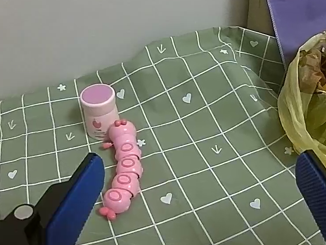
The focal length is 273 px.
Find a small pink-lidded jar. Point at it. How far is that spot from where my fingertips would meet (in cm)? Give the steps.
Where the fingertips would meet: pixel (198, 160), depth ≈ 13.1 cm
Small pink-lidded jar: pixel (98, 111), depth ≈ 33.3 cm
Ahead = object depth - fingertip depth = 33.3 - 13.1 = 20.2 cm
Right of the fingertips ≈ -12.8 cm
Down from the fingertips ≈ -0.6 cm
Total distance = √(ahead² + right² + down²) = √(20.2² + (-12.8)² + (-0.6)²) = 23.9 cm
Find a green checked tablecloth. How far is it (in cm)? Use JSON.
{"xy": [202, 202], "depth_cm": 29.4}
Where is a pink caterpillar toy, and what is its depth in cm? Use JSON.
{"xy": [124, 170], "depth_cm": 29.8}
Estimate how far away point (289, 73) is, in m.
0.401
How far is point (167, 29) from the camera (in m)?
0.441
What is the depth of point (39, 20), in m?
0.329
